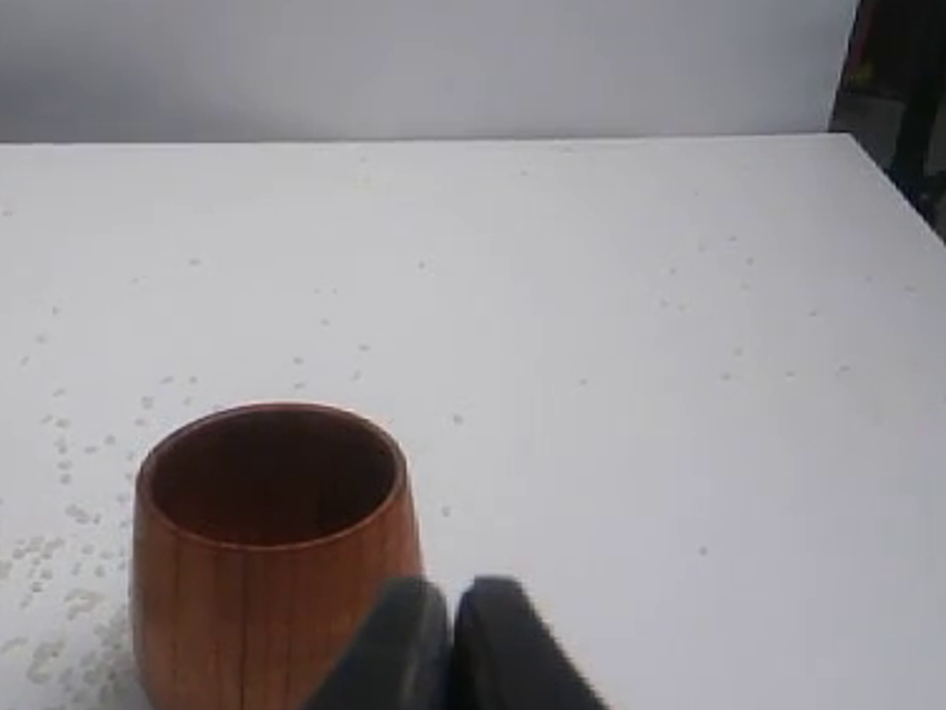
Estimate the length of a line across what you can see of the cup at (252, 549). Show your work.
Real span: about 8.7 cm
Opposite edges: (141, 676), (367, 420)
Span in the image = sqrt((367 - 141)^2 + (676 - 420)^2) = 341 px
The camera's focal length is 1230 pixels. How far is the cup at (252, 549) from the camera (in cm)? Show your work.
Distance = focal length * real span / span in the image = 1230 * 8.7 / 341 = 31.4 cm
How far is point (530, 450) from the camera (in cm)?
45.1
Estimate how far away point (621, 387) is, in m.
0.486
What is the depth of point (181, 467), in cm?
32.4
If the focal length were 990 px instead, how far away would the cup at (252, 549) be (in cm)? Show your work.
Distance = focal length * real span / span in the image = 990 * 8.7 / 341 = 25.3 cm
